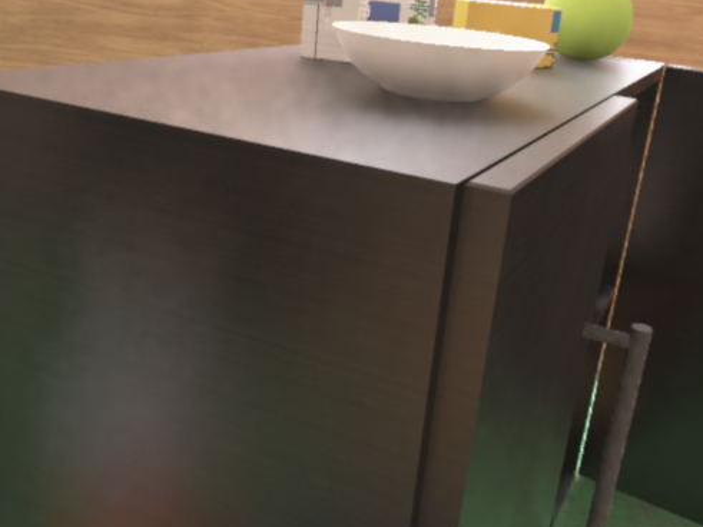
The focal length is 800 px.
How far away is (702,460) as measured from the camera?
0.713 m

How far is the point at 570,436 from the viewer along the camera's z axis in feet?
2.542

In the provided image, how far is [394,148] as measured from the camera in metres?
0.261

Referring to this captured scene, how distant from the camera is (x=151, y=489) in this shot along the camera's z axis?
1.035ft

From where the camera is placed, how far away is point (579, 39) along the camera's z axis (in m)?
0.590

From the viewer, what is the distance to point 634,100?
16.76 inches

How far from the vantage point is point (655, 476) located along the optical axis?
2.436 ft

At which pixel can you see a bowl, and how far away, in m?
(437, 62), 0.334 m

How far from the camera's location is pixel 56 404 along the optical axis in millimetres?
327

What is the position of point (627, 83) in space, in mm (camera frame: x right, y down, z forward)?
(173, -113, 497)

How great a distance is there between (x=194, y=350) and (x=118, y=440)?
0.061m

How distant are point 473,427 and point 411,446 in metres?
0.021

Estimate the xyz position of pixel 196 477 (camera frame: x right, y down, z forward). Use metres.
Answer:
(-0.058, 0.080, 0.302)
